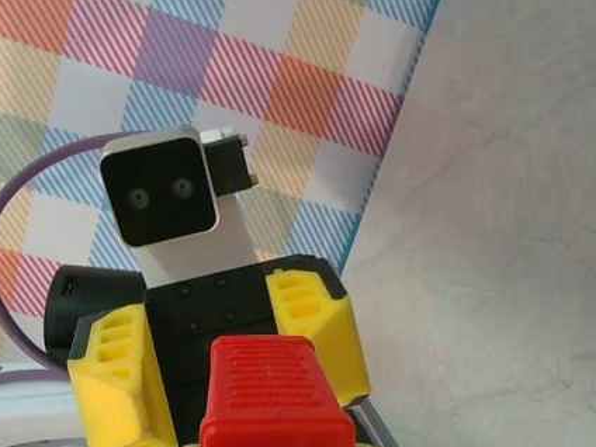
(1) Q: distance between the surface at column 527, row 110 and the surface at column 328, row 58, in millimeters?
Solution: The distance is about 331 millimeters.
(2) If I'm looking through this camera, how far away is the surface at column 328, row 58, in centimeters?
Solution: 75.1 centimeters from the camera.
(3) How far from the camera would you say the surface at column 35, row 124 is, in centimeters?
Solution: 68.8 centimeters.
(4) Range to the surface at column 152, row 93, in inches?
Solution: Depth: 28.0 inches.
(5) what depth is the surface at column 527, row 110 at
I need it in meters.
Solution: 0.485 meters.
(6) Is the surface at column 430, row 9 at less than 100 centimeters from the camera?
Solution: yes
